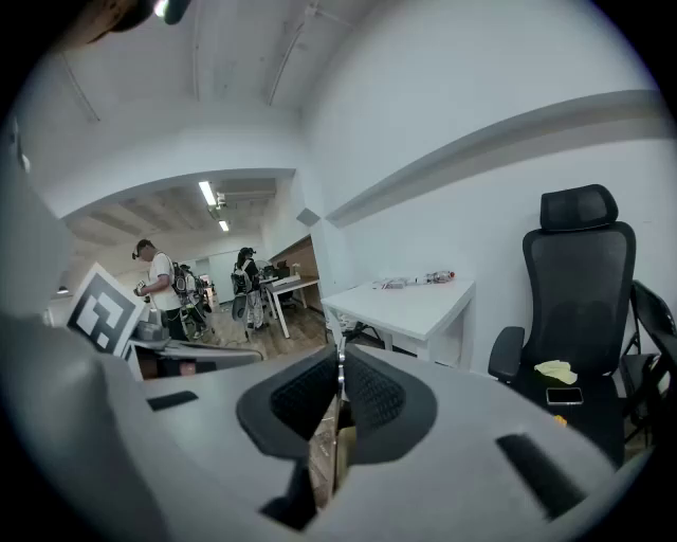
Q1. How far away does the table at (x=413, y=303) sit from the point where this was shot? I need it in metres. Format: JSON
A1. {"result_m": 0.715}

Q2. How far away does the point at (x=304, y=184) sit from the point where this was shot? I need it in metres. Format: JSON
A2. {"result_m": 1.678}

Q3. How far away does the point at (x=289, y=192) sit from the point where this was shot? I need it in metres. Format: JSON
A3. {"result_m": 2.808}

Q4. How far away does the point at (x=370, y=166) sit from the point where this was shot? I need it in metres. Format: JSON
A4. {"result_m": 1.020}

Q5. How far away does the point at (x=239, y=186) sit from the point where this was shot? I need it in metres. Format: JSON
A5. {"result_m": 3.168}

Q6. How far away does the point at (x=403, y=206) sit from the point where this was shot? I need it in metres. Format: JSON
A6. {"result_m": 1.058}

